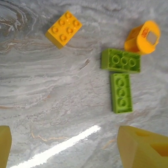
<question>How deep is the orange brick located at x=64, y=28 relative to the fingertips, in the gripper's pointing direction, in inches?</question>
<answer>7 in</answer>
